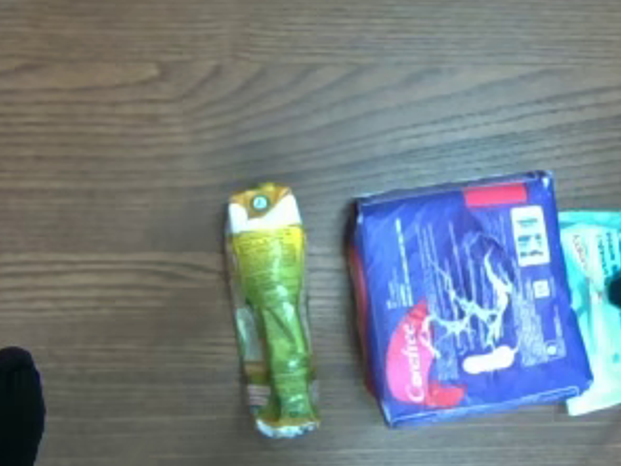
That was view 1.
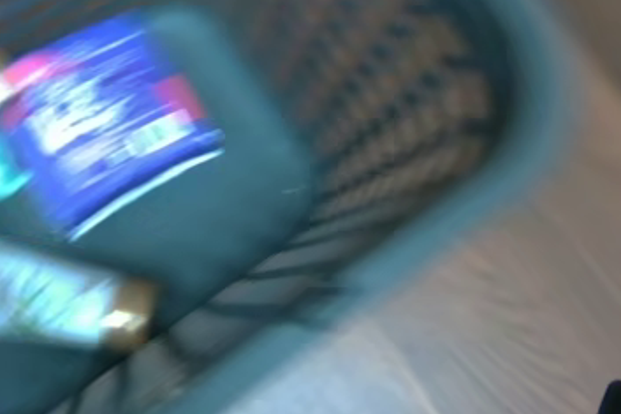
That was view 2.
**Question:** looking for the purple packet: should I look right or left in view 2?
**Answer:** left

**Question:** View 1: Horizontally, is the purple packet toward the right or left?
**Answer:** right

